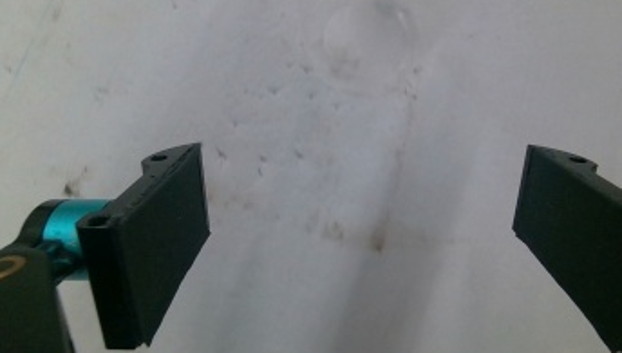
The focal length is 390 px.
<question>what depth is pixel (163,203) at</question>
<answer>By my estimate, pixel (163,203) is 8.6 cm from the camera.</answer>
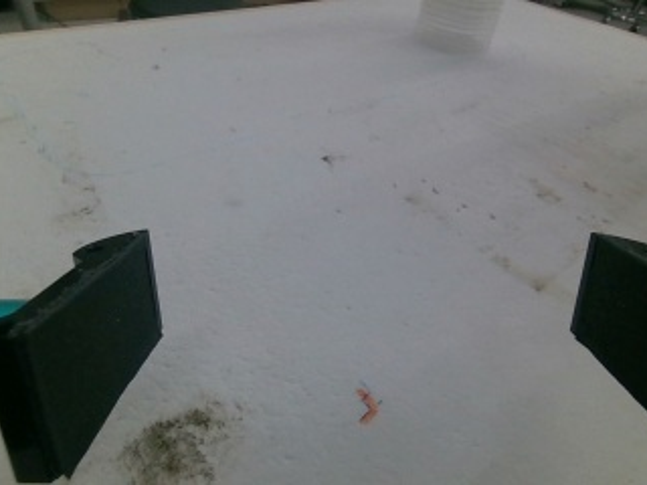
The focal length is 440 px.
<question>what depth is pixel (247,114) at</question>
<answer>By my estimate, pixel (247,114) is 26.2 cm from the camera.</answer>
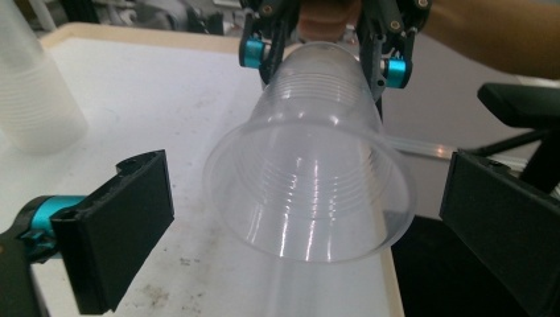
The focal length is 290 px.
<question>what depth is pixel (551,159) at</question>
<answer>By my estimate, pixel (551,159) is 44.1 cm from the camera.</answer>
